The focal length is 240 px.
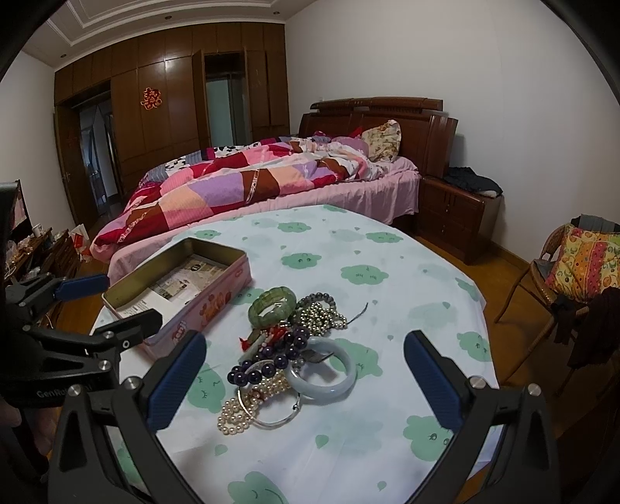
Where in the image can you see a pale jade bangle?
(322,373)

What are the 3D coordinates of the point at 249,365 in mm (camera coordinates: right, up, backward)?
(-54, -103, -223)

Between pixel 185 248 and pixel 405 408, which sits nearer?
pixel 405 408

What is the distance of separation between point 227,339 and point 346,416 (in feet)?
0.531

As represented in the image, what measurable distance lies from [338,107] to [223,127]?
89.81 inches

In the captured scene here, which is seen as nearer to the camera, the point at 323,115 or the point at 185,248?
the point at 185,248

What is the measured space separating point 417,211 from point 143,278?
170.3cm

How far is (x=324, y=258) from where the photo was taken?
395 mm

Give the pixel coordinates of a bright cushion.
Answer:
[585, 264]

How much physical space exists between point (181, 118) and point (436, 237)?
10.870 ft

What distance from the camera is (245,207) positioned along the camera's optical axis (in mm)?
1036

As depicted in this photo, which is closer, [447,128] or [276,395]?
[276,395]

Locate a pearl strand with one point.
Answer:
(236, 413)

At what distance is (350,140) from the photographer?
63.30 inches

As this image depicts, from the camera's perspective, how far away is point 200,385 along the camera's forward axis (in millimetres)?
210

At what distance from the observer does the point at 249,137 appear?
3056 mm

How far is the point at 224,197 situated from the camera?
0.992m

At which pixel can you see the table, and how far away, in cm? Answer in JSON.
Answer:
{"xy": [349, 446], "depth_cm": 14.8}

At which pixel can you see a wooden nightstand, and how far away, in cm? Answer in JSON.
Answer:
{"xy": [457, 221], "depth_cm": 129.0}

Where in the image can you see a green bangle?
(271,301)

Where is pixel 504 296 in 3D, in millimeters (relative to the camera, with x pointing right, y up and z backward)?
(1224, -192, -1045)

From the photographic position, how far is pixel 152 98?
2088 millimetres

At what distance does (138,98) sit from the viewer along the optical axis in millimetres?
1968
